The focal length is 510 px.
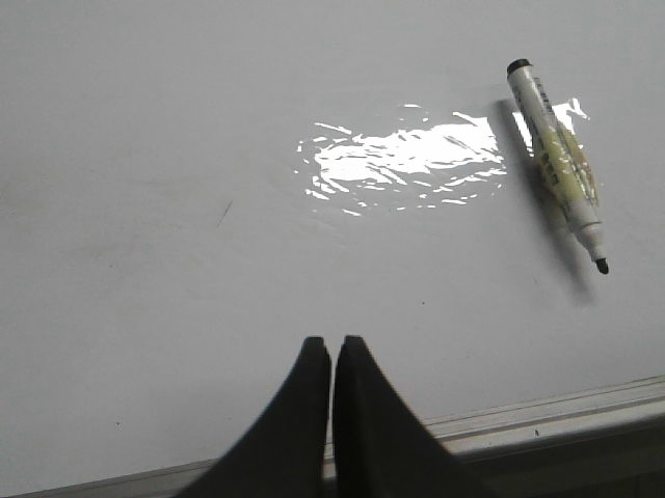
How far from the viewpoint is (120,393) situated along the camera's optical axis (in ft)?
0.795

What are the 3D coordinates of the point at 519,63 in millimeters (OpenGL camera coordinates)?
(105, 93, -293)

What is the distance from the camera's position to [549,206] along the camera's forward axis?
28.4cm

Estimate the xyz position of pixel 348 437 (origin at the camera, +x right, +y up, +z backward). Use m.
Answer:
(0.002, -0.034, -0.083)

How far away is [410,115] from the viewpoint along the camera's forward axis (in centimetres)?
30.8

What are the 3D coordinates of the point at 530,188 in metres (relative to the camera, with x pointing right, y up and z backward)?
(0.111, 0.022, -0.289)

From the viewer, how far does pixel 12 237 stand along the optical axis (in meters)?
0.269

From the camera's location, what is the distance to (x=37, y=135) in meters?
0.291

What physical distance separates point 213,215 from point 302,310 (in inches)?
2.83

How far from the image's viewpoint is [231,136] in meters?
0.297

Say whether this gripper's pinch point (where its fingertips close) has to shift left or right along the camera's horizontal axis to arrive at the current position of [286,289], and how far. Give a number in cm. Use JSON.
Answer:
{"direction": "left", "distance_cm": 2.4}

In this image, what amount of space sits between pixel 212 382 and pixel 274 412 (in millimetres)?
176

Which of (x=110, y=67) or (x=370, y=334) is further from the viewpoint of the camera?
(x=110, y=67)

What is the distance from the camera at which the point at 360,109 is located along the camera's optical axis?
0.308m

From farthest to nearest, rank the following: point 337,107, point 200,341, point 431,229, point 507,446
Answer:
point 337,107 > point 431,229 > point 200,341 > point 507,446

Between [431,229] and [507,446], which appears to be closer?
[507,446]

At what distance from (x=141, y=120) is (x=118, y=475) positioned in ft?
0.609

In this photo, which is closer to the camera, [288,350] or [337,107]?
[288,350]

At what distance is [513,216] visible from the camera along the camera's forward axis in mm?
282

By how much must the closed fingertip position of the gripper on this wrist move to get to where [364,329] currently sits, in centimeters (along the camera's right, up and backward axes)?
(1.6, -1.7, -13.8)

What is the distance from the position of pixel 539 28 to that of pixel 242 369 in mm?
278

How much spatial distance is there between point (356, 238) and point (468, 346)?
78 mm

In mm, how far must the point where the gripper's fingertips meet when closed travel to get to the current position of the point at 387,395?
32

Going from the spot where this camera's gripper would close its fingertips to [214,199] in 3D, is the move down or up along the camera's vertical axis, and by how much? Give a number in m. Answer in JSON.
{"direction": "up", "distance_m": 0.049}

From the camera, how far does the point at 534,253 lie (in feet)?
0.894

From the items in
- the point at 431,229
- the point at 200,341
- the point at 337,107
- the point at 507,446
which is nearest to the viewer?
the point at 507,446

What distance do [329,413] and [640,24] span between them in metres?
0.336
